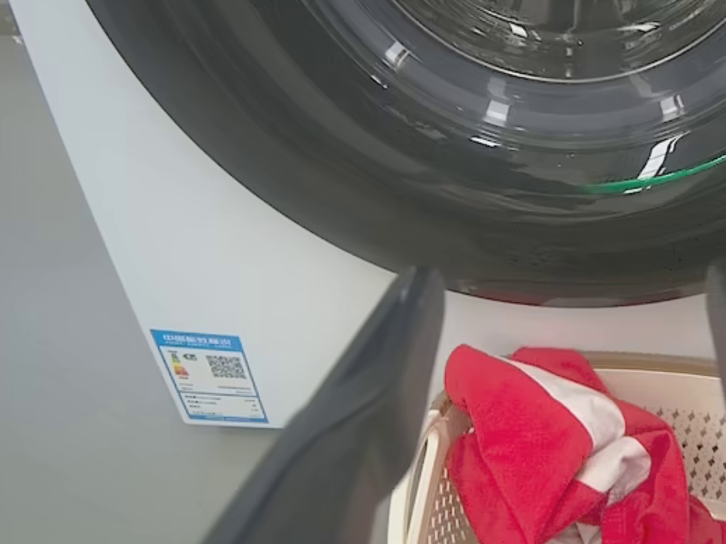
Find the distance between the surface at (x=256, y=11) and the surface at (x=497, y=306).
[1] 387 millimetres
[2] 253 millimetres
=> 2
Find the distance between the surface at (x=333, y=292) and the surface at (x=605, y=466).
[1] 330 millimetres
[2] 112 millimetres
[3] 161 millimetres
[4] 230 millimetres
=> 4
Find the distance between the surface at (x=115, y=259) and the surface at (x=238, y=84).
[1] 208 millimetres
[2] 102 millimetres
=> 1
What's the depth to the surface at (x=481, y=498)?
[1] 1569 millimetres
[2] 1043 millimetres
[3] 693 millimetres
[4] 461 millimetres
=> 4
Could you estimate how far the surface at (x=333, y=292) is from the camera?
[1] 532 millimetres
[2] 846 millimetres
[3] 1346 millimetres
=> 1
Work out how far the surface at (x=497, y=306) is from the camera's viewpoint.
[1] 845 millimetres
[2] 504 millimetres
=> 2
